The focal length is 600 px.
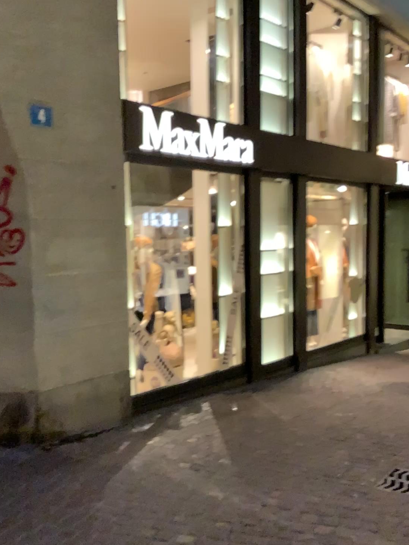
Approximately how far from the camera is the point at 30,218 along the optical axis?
4482 mm

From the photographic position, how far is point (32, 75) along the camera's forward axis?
4.47 m

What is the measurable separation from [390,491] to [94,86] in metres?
3.79

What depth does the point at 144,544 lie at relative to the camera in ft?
9.67

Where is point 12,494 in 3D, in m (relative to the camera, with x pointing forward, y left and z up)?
(3.55, 1.15, -1.33)

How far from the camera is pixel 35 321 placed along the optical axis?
4538 millimetres

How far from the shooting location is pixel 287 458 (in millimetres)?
4282

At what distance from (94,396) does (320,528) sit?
240 cm

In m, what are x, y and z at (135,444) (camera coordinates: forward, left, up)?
(4.52, 0.52, -1.31)

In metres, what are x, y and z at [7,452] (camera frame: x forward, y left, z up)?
(4.32, 1.44, -1.32)

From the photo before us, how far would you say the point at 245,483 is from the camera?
3788 mm

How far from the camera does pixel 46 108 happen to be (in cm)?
458

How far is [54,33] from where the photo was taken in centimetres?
462

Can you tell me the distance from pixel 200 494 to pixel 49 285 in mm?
2010

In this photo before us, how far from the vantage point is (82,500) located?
3.48 m
